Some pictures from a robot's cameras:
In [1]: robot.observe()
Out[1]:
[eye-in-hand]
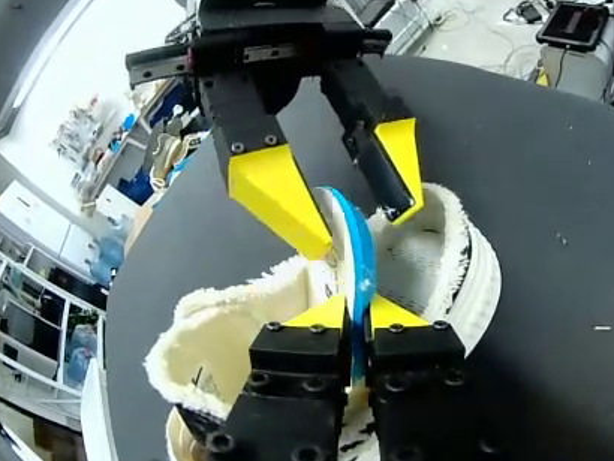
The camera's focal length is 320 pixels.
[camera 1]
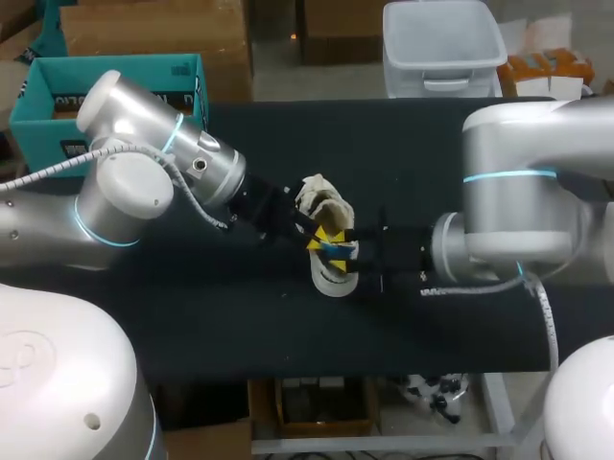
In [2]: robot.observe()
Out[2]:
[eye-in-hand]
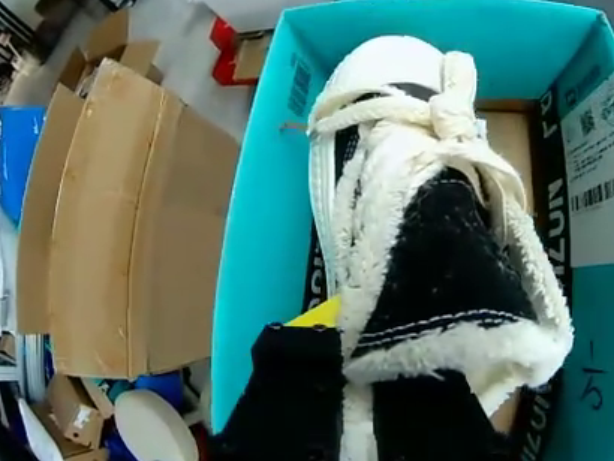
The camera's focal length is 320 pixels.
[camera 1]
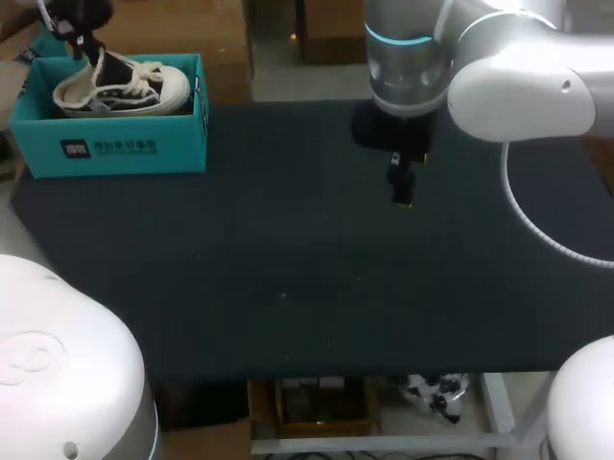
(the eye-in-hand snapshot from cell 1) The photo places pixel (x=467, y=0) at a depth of 1.5 m.
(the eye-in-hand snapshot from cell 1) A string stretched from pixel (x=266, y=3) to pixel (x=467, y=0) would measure 2.2 m.
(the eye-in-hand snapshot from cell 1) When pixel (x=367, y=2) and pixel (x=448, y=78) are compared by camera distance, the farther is pixel (x=367, y=2).
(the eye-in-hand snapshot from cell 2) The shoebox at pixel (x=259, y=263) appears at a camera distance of 0.2 m.
